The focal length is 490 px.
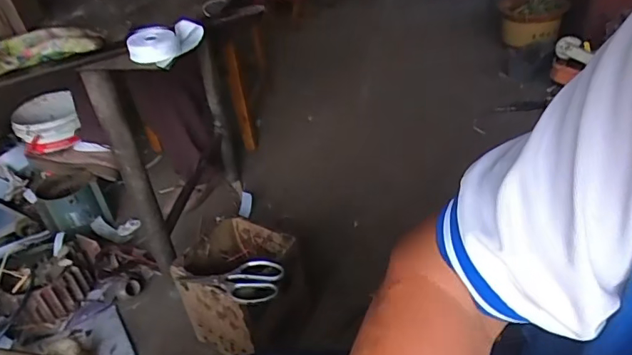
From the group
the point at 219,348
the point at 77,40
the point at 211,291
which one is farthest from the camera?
the point at 219,348

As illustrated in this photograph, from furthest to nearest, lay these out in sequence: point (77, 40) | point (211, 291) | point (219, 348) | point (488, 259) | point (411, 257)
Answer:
point (219, 348), point (211, 291), point (77, 40), point (411, 257), point (488, 259)

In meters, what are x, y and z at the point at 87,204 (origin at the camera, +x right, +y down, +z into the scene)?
(-0.675, 0.079, 1.437)

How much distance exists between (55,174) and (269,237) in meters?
0.842

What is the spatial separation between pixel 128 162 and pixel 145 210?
12.2 centimetres

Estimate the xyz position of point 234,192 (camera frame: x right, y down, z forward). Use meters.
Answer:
(-0.256, 0.048, 1.523)

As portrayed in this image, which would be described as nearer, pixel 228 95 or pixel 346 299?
pixel 346 299

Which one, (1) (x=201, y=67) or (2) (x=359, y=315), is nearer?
(2) (x=359, y=315)

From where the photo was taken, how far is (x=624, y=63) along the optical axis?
22.5cm

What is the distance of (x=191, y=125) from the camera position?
141.5 cm

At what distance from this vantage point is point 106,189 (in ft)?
4.994

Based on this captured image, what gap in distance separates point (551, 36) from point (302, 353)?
5.030 ft

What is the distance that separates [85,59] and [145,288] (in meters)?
0.669

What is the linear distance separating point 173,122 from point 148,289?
459 millimetres

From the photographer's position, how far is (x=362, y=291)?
1103mm

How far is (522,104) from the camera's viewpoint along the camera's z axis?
1520 mm

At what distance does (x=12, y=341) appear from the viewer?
112.3 cm

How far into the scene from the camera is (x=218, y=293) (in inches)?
34.82

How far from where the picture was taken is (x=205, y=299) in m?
0.932

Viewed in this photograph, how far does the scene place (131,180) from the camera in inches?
38.55

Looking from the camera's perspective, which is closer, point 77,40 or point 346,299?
point 77,40

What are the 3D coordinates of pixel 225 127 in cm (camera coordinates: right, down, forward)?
(-28.2, -15.6, 151.0)

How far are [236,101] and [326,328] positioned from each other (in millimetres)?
825
